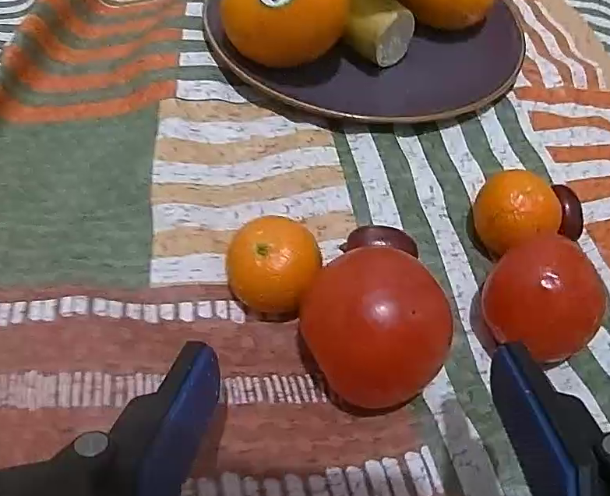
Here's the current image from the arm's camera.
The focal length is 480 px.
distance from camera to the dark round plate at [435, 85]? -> 23.8 cm
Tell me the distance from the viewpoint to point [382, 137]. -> 21.9 cm
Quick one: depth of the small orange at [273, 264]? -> 15.9 cm
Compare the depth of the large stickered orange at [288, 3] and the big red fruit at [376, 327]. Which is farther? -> the large stickered orange
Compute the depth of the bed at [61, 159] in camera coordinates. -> 20.4 cm
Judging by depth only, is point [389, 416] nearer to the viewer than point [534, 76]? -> yep
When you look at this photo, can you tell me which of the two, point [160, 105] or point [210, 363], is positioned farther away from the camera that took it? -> point [160, 105]
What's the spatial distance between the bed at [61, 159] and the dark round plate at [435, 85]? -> 19.4 cm
